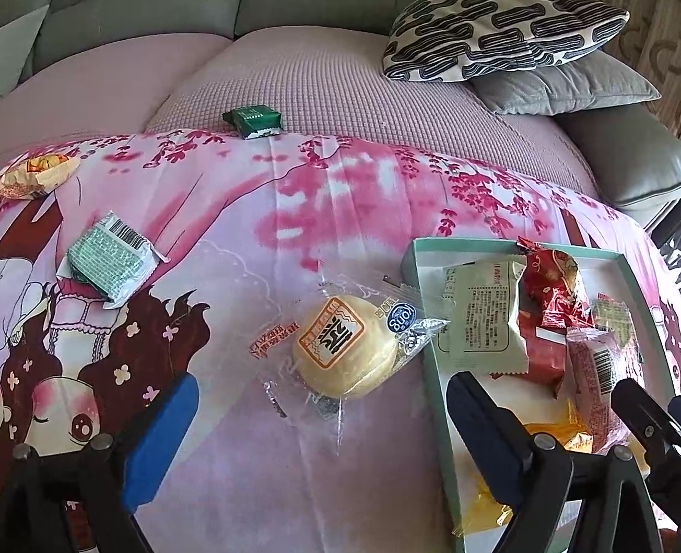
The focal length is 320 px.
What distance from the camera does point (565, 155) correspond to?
1.363ft

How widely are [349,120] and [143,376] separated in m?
0.344

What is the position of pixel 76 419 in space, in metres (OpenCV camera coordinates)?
(-0.167, 0.090, 0.137)

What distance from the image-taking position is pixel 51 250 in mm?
187

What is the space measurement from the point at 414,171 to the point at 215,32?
2.493 feet

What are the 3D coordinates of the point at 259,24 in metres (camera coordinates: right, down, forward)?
(-0.200, -0.669, 0.633)

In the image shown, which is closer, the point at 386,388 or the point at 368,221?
the point at 386,388

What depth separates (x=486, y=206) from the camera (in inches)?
11.50

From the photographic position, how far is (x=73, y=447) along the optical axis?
0.127 m

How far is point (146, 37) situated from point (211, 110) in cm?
58.0

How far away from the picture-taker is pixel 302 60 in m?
0.429

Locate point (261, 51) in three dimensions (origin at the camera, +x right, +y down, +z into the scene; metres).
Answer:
(-0.136, -0.412, 0.468)

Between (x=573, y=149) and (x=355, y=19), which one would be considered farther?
(x=355, y=19)

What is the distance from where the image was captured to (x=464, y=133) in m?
0.373

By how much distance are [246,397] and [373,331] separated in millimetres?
84

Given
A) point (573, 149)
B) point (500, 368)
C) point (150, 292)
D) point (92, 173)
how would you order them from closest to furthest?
point (500, 368), point (150, 292), point (92, 173), point (573, 149)

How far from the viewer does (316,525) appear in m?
0.135

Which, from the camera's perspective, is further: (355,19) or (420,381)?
(355,19)

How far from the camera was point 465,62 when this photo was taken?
372 mm

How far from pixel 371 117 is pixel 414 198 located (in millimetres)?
155

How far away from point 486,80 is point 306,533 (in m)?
0.595

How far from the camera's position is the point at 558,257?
21.5cm

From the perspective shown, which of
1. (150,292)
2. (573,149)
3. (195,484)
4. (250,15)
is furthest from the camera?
(250,15)
